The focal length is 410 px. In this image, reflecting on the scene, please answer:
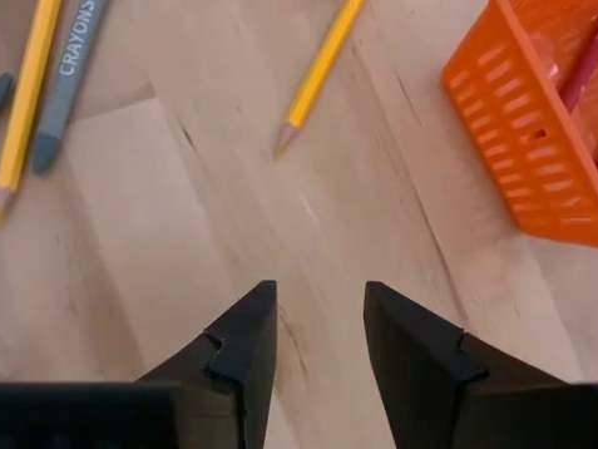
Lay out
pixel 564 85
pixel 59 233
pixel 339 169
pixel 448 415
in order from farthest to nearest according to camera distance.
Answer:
pixel 564 85
pixel 339 169
pixel 59 233
pixel 448 415

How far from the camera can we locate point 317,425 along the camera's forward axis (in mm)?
163

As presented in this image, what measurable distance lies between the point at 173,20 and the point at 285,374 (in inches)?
5.99

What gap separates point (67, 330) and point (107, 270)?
0.025 metres

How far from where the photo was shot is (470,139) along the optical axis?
0.195 m

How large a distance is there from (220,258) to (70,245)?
5.5cm

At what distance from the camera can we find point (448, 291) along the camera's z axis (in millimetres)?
184

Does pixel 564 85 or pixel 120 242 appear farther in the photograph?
pixel 564 85

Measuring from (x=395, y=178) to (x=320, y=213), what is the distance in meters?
0.039

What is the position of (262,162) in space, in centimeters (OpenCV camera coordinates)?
(-1.5, -2.6, 17.0)

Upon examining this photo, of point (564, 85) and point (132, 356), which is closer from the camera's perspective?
point (132, 356)

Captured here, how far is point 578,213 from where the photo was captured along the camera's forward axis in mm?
153

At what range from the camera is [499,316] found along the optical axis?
0.618ft

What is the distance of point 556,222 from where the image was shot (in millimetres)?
168

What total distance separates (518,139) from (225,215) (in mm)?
121

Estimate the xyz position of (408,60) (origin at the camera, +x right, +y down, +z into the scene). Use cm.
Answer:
(5.1, -7.7, 19.3)

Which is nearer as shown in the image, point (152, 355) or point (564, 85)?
point (152, 355)

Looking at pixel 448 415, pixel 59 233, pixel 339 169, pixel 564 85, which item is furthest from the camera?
pixel 564 85

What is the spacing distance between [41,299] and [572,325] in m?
0.231

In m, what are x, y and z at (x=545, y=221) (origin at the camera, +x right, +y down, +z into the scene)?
(0.104, -0.001, 0.173)

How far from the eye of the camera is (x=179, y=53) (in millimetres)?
167

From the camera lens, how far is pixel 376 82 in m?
0.187

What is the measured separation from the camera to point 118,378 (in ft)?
0.484
